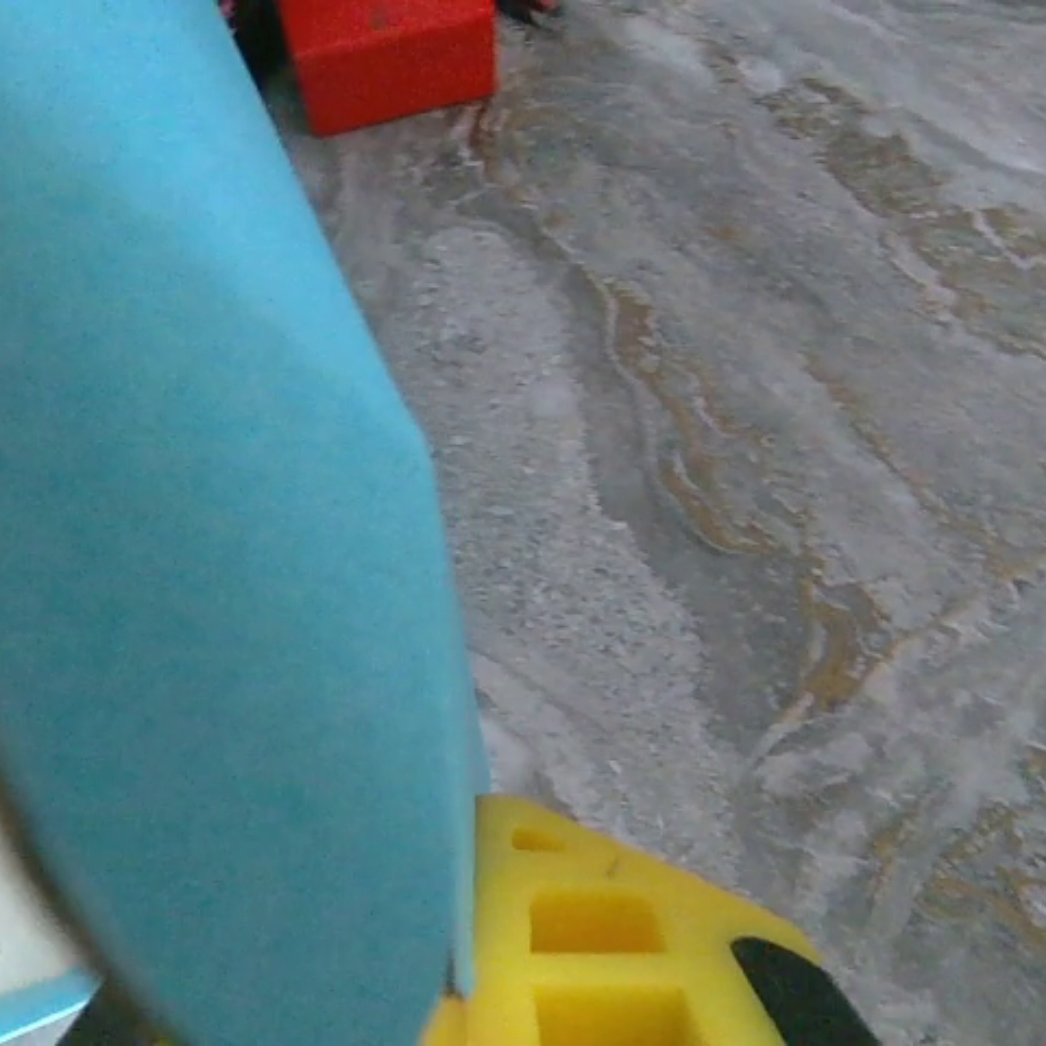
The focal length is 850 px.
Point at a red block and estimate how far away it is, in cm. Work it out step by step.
Position in the image: (386, 53)
Edge pixels: (293, 68), (495, 68)
Apparent size = 495 - 293 = 202 px
Actual size ≈ 6.2 cm
Depth = focal length * actual size / apparent size = 850 * 6.2 / 202 = 26.1 cm
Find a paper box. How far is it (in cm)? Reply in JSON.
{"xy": [175, 548], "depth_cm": 4.6}
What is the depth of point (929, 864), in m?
0.180
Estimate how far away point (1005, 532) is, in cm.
20.7
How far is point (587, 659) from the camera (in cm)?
20.1
